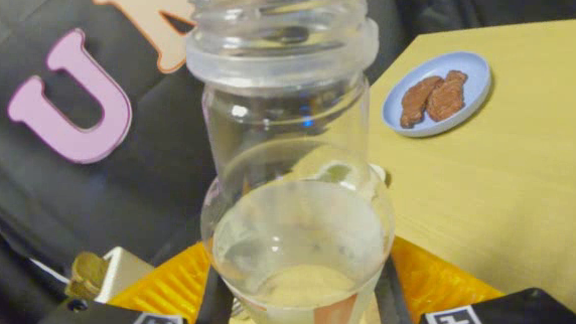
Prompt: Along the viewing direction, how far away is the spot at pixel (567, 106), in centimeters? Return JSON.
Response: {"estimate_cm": 30.3}

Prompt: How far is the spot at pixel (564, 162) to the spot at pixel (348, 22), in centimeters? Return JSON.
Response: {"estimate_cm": 34.6}

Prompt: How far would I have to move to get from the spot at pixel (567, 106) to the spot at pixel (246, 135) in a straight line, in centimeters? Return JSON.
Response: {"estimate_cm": 42.9}

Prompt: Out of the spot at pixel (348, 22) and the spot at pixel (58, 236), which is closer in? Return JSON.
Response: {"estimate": "spot at pixel (348, 22)"}

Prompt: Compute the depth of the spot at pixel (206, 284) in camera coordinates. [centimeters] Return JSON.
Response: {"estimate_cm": 11.0}

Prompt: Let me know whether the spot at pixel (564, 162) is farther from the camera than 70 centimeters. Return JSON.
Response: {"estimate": false}

